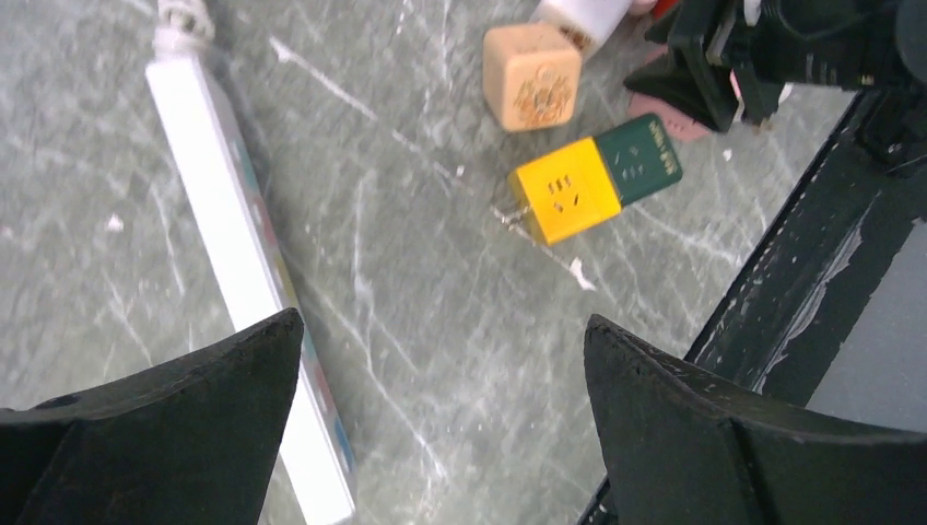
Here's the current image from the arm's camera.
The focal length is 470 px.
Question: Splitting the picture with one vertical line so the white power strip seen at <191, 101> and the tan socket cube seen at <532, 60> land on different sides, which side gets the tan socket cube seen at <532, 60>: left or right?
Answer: right

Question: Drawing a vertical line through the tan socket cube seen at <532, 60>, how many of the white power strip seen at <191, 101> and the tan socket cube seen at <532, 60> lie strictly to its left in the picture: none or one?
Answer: one

